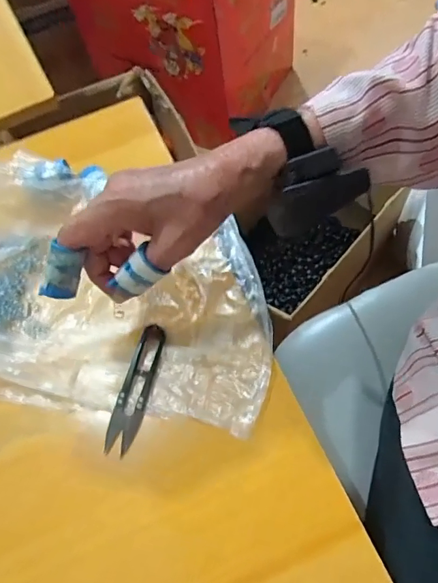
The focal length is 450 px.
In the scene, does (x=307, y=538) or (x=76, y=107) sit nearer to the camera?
(x=307, y=538)

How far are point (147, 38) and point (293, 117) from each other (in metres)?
0.778

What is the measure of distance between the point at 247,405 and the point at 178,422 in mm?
53

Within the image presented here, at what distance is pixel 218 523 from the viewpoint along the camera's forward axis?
0.966 ft

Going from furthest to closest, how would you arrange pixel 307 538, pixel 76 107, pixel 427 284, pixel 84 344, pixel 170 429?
pixel 76 107 > pixel 427 284 > pixel 84 344 > pixel 170 429 > pixel 307 538

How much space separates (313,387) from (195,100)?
0.800 metres

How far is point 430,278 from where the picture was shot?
0.491m

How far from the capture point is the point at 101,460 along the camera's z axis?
0.324 metres

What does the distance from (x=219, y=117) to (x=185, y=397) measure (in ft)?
2.845

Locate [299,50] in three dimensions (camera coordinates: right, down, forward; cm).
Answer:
(23.6, -66.6, 136.0)

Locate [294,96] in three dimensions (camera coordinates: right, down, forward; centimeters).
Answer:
(20.1, -48.7, 121.6)

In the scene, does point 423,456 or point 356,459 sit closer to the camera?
point 423,456

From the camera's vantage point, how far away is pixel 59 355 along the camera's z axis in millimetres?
360

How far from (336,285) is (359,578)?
466 mm

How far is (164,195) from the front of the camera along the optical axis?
0.290 m

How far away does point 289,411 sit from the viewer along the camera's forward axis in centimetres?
32.5

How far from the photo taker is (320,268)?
86.3 centimetres

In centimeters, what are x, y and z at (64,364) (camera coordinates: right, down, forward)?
(-11.9, 6.0, 35.4)

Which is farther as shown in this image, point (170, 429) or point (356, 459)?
point (356, 459)

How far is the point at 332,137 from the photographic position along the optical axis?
1.009 ft

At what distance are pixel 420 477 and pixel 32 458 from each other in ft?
0.940

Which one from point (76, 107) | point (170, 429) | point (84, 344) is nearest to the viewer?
point (170, 429)

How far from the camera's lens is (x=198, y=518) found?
0.974 ft
